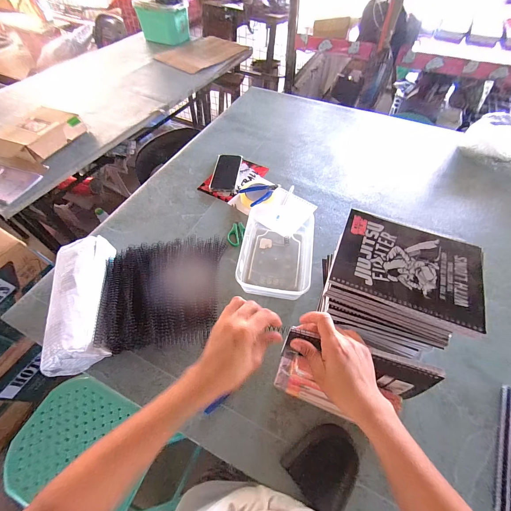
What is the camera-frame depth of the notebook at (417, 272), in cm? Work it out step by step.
Edge pixels: (337, 248), (484, 293)
True span across the line of sight: about 22.7 cm
Span in the image = sqrt((484 - 337)^2 + (293 - 248)^2) = 154 px
Focal length: about 250 px
Distance = focal length * true span / span in the image = 250 * 22.7 / 154 = 36.9 cm
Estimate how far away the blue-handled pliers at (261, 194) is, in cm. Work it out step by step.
Edge pixels: (238, 193), (278, 186)
True span across the line of sight: about 11.7 cm
Span in the image = sqrt((278 - 238)^2 + (193 - 186)^2) = 41 px
Distance = focal length * true span / span in the image = 250 * 11.7 / 41 = 71.3 cm
